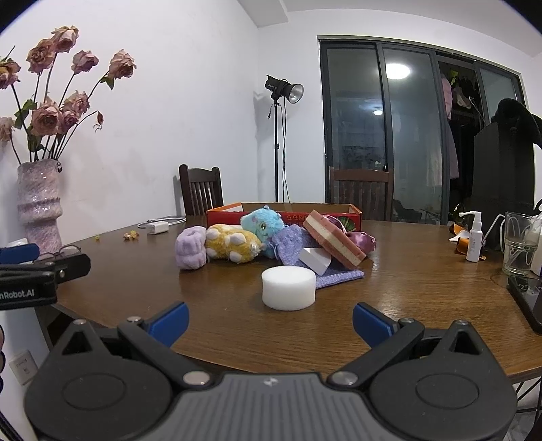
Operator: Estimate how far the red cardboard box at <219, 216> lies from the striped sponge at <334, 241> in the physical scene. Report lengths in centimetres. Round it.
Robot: 28 centimetres
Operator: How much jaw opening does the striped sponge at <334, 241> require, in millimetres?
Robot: Maybe 33 millimetres.
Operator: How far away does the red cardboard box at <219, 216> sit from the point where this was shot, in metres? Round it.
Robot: 0.52 metres from the camera.
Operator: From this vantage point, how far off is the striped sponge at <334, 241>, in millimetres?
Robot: The depth is 328 millimetres.
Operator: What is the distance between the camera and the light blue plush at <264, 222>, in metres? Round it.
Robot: Maybe 0.42 metres.
